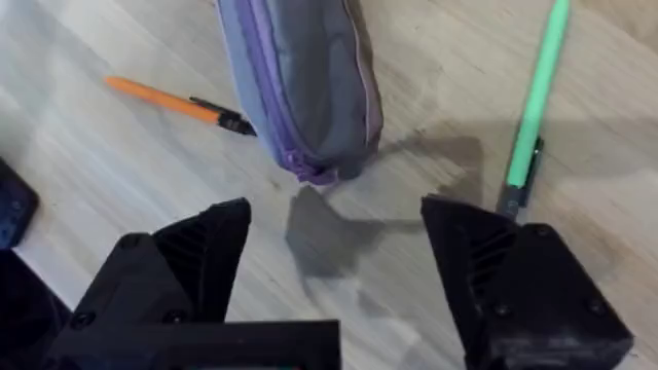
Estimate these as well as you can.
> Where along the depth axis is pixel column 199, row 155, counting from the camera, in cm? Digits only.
30.4
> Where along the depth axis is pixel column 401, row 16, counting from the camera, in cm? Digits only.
24.8
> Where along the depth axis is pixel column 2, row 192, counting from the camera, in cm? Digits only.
35.8
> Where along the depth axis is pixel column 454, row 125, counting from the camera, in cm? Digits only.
24.7
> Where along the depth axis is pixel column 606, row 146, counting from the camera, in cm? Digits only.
22.4
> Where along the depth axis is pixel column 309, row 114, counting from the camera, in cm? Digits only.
20.2
